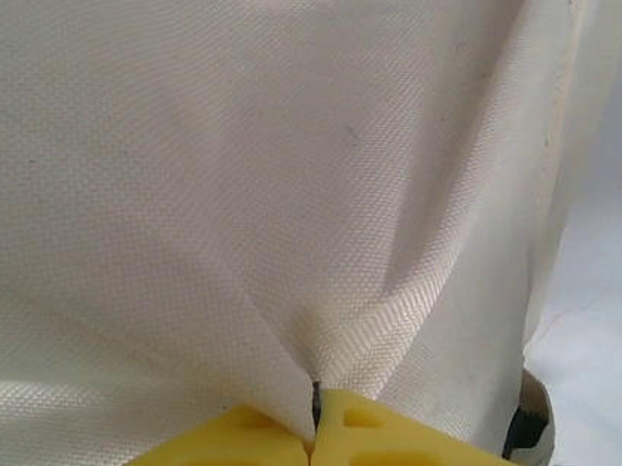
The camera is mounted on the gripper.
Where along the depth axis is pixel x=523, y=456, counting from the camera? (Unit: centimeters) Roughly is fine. 28cm
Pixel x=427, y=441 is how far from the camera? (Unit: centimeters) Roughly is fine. 7cm
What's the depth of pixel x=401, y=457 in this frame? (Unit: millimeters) 73mm
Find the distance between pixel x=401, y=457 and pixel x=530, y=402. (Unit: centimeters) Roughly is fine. 24cm
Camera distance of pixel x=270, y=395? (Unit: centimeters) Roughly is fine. 8cm
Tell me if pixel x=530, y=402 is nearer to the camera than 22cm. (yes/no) No
